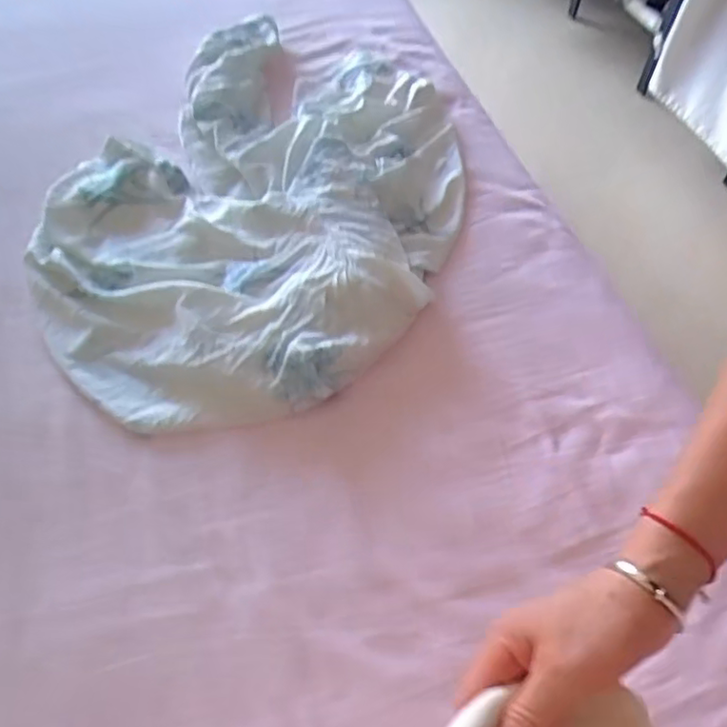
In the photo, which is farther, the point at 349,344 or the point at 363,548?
the point at 349,344

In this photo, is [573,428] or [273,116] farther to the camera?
[273,116]

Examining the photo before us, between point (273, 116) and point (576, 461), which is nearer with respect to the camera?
point (576, 461)

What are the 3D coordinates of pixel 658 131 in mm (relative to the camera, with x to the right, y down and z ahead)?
(677, -531, 1448)

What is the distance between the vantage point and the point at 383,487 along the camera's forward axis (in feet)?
1.737

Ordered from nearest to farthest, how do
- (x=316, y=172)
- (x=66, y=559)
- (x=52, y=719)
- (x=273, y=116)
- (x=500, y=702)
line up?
(x=500, y=702) < (x=52, y=719) < (x=66, y=559) < (x=316, y=172) < (x=273, y=116)

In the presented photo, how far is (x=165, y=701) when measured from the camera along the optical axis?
17.61 inches

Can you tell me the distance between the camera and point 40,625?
47.5 centimetres

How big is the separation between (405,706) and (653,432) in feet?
1.026

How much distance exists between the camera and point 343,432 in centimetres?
54.9

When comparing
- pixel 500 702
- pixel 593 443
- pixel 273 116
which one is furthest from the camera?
pixel 273 116

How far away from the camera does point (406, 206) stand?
26.55 inches

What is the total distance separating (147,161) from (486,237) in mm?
383

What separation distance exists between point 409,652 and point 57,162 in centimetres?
71.9

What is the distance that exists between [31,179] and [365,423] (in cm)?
56.4

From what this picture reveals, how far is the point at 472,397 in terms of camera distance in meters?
0.577

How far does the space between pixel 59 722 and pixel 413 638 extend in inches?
10.13

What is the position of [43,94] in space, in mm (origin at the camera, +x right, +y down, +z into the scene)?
(-395, -332, 785)

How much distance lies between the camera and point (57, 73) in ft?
2.659

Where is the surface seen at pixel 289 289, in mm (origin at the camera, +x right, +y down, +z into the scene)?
(-69, -69, 588)

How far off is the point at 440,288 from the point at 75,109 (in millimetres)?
529

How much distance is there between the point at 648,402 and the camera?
1.886 ft

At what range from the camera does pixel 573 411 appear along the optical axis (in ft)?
1.860
